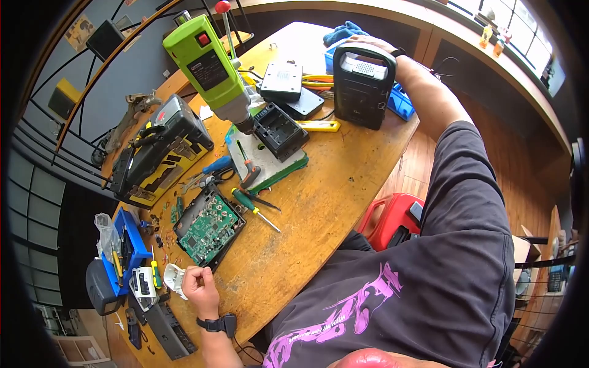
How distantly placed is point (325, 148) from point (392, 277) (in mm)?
352

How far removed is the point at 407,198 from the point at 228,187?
665mm

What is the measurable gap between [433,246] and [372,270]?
0.20 metres

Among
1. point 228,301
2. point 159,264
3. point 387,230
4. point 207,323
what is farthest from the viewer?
point 387,230

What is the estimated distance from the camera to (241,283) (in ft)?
1.38

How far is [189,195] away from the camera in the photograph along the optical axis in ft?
1.73

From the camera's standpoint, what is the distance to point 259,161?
0.47m

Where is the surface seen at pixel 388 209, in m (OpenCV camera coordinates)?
(0.380, 0.094, 0.705)

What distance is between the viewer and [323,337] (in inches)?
8.67

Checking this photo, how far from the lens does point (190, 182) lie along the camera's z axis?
1.741ft

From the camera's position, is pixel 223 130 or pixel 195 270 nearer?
pixel 195 270

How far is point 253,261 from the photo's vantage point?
1.420 feet

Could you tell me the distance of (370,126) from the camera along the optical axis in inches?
18.24

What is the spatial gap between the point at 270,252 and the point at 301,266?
8.3 cm

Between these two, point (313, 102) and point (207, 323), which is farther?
point (313, 102)

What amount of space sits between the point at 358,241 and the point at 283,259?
0.28 metres

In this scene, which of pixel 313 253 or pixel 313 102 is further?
pixel 313 102

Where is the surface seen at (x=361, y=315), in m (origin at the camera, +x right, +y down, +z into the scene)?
(0.101, 0.199, 0.228)

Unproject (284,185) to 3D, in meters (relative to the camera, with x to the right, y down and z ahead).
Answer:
(-0.029, -0.004, 0.476)

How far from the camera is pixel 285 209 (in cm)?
45.9

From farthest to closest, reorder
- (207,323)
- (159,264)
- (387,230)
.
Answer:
(387,230), (159,264), (207,323)

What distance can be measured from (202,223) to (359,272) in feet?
1.32

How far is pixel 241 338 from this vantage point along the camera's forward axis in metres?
0.37
